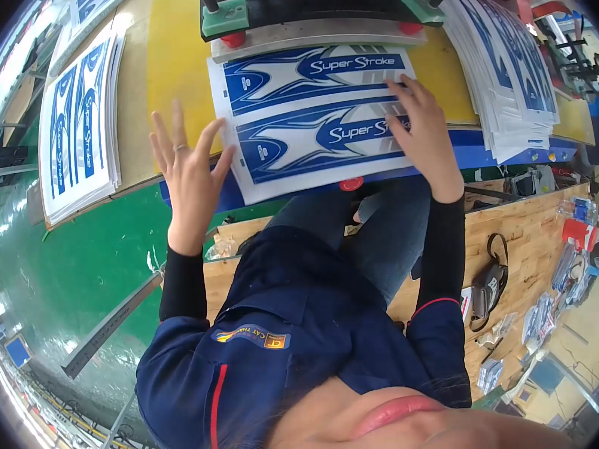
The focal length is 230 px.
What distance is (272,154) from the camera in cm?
30.2

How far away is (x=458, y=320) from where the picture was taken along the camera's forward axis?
10.19 inches

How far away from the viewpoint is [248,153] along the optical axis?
0.300 m

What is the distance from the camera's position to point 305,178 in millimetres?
331

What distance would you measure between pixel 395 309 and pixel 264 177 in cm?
59.3

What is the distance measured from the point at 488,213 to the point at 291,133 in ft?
2.439

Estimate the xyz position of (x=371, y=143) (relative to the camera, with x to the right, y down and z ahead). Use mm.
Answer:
(102, -115, 302)

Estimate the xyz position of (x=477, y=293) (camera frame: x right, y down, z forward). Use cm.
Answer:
(65.6, 25.2, 63.4)

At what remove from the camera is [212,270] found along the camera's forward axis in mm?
624

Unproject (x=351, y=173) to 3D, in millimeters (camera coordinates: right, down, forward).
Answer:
(76, -76, 329)

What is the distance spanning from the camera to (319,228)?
0.492 meters

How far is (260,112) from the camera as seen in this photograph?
0.931 ft

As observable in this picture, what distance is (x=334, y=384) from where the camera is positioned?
6.85 inches

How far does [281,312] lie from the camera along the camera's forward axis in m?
0.249

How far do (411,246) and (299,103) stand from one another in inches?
15.67

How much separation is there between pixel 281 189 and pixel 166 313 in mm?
270

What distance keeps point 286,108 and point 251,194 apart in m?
0.135
